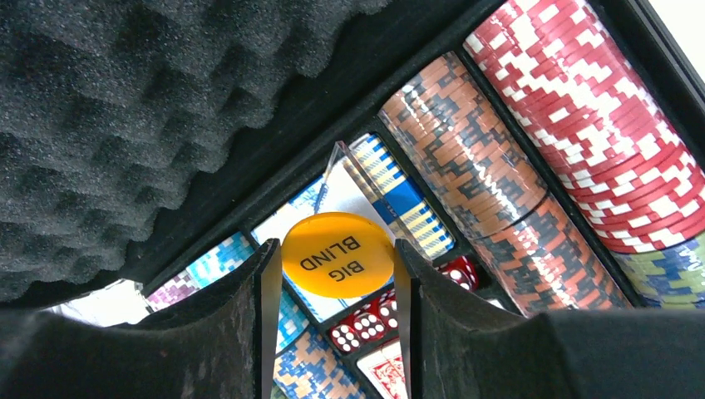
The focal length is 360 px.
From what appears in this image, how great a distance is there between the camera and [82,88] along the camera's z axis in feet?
0.315

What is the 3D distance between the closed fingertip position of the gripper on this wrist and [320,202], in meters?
0.037

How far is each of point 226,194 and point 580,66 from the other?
16.0 centimetres

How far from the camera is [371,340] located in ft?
0.657

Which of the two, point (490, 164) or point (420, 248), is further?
point (420, 248)

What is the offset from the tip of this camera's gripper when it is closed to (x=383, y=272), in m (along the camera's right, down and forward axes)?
(0.018, 0.011, 0.003)

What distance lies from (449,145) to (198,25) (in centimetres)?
9.3

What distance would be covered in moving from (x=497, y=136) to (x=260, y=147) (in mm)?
103

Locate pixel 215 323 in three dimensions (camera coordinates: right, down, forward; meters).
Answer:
(-0.027, 0.024, 0.071)

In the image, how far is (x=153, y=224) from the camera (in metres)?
0.199

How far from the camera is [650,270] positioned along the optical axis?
0.133 m

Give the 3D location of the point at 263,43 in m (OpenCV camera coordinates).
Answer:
(-0.030, -0.053, 0.120)

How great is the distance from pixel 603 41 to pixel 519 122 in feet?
0.120

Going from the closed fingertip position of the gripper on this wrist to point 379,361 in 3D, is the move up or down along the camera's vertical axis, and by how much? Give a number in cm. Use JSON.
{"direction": "down", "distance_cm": 7.2}

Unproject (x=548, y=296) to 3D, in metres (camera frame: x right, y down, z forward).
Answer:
(0.078, 0.038, 0.144)

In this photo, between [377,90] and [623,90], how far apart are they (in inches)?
3.36

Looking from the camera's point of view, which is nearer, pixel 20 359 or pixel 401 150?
pixel 20 359

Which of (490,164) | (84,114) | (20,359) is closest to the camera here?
(20,359)

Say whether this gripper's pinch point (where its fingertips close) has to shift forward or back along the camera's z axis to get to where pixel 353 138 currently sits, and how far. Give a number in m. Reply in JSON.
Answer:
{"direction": "forward", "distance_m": 0.019}

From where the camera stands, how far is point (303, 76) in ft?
0.492

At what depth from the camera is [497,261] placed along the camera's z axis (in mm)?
149

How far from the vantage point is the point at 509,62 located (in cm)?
12.7

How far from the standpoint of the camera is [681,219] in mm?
122

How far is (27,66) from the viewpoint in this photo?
0.274 feet

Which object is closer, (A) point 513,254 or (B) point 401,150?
(A) point 513,254

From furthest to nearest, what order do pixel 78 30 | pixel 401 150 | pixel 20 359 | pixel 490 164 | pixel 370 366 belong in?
1. pixel 370 366
2. pixel 401 150
3. pixel 490 164
4. pixel 78 30
5. pixel 20 359
